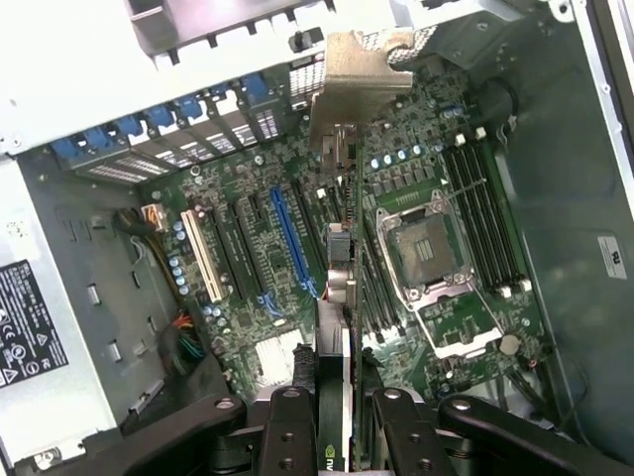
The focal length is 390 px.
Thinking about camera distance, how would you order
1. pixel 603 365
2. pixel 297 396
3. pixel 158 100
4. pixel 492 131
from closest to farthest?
pixel 297 396, pixel 158 100, pixel 603 365, pixel 492 131

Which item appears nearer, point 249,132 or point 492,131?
point 249,132

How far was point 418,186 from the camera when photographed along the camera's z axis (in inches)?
14.36

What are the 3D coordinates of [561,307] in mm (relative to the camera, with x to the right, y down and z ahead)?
(217, 58, 341)

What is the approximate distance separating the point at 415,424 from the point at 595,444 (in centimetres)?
38.6

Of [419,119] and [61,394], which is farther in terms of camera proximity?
[419,119]

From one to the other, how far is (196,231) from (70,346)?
5.89 inches

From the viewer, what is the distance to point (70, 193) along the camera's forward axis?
0.832ft

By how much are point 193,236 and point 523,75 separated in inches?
11.60

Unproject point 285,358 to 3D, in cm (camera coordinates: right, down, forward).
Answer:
(-2.8, 10.7, 36.0)

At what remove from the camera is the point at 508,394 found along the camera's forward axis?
393mm

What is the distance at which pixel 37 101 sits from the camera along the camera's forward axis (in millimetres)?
367

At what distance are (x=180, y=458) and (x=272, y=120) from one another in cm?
25.4

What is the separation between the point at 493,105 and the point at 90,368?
0.362 meters

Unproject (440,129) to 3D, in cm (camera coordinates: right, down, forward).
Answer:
(11.6, -10.6, 36.3)

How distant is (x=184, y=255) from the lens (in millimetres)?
359

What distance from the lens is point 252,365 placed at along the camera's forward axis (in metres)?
0.367

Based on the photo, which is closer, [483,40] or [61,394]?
[61,394]

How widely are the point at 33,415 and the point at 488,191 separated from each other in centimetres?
38.3

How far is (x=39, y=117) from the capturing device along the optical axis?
207mm

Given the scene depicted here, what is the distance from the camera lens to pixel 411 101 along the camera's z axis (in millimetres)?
361

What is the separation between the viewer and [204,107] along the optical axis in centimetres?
24.9

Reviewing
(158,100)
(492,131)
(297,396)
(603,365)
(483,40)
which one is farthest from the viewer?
(492,131)
